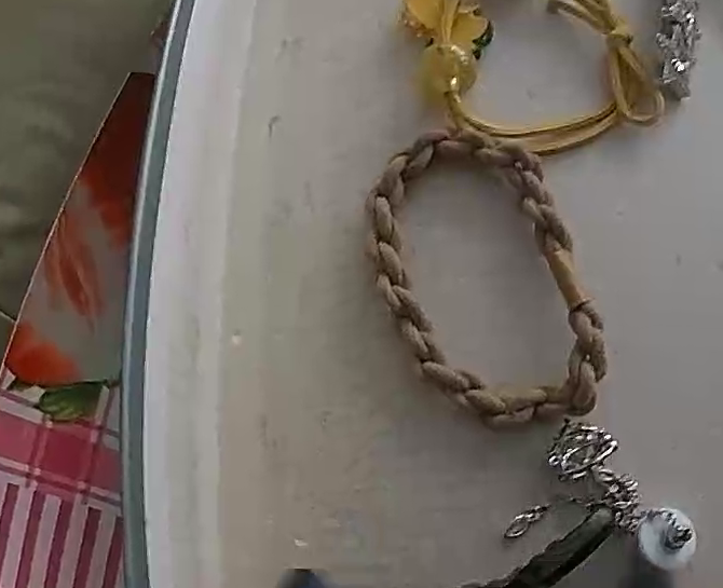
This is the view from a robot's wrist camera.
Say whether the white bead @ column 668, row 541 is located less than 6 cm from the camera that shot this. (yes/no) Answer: no
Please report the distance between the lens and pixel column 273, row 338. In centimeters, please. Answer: approximately 13.8 cm
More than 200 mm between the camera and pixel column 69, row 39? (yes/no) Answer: yes
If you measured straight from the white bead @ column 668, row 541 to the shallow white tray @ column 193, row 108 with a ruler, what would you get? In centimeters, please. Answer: approximately 12.9 cm
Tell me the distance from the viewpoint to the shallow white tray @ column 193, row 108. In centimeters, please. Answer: approximately 13.6 cm
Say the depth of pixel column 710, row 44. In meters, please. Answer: approximately 0.139 m
